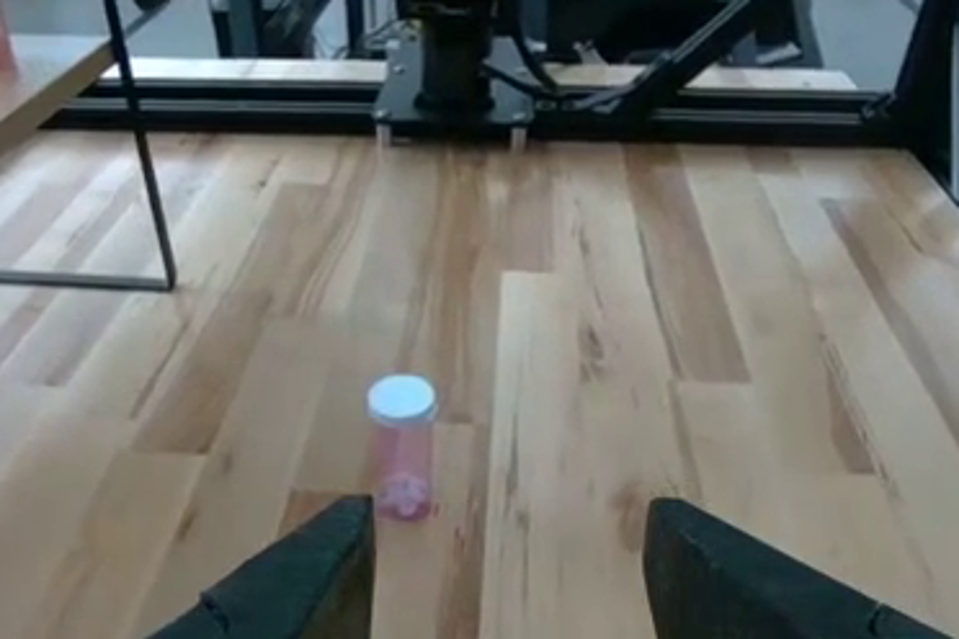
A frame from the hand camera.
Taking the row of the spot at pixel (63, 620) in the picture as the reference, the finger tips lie above it.
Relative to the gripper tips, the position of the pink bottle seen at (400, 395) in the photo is higher.
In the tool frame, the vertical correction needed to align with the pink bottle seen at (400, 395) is 0.06 m down.
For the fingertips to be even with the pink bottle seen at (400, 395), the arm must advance 0.21 m.
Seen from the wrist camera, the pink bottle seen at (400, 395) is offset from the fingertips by 0.03 m left.
